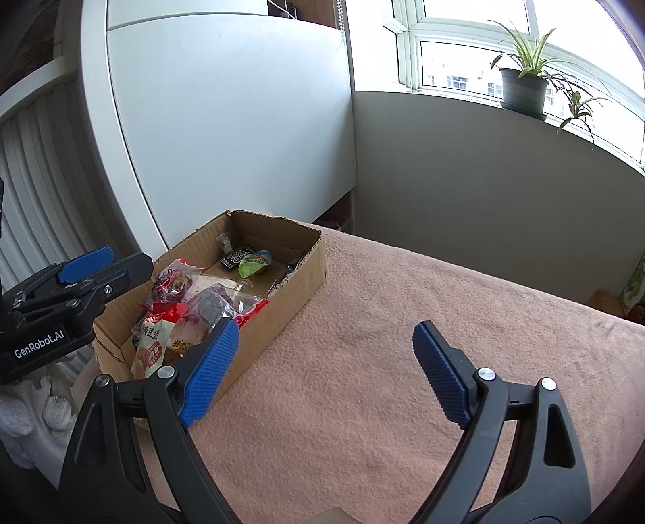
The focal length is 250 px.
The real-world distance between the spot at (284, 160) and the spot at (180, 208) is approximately 0.25 meters.
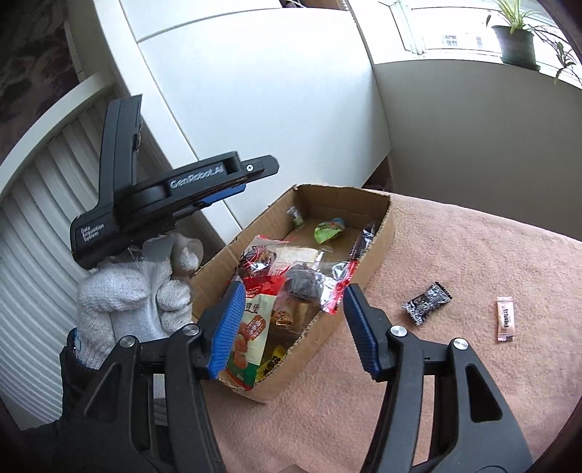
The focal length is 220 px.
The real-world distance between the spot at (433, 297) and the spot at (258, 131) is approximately 0.35 meters.
